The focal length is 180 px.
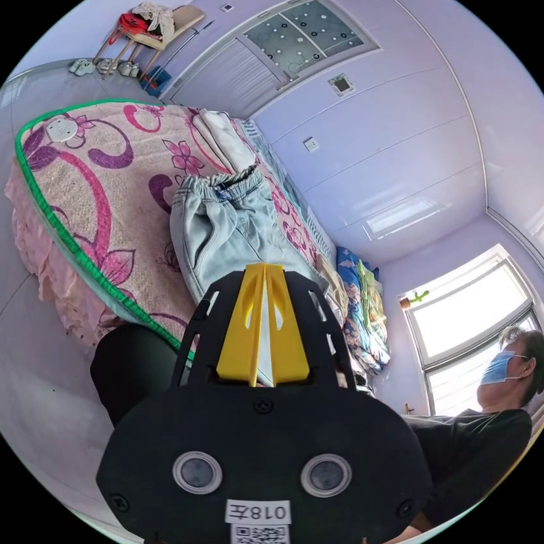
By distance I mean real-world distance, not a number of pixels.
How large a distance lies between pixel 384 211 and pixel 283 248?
5.266 ft

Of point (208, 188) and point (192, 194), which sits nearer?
point (192, 194)

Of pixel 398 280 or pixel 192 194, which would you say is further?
pixel 398 280

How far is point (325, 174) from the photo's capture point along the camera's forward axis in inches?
62.11

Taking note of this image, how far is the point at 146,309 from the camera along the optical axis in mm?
256

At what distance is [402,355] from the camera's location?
133.8cm

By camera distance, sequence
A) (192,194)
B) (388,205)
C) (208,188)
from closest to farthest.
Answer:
(192,194) → (208,188) → (388,205)

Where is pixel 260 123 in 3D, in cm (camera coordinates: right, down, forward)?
(-9.7, -136.4, 132.4)

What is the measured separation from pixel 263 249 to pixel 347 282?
1.174 meters

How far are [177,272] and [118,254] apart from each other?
10.8cm

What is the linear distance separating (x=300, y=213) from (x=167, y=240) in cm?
117.0

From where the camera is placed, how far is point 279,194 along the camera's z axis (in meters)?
1.058

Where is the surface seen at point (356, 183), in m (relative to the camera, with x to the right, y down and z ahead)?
(0.861, -0.876, 1.578)

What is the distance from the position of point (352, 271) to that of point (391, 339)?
0.805m

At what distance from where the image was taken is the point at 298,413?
46 mm

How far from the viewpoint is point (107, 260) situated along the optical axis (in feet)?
0.664

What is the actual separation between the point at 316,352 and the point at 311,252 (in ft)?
3.605

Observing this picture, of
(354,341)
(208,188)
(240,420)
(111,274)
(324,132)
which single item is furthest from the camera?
(324,132)

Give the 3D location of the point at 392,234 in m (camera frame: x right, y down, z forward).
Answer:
(1.440, -0.428, 1.859)

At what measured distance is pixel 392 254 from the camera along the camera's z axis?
202.7cm

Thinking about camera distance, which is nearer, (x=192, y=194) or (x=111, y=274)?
(x=111, y=274)

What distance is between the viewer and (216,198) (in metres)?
0.359

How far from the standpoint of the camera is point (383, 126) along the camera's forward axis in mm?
1148
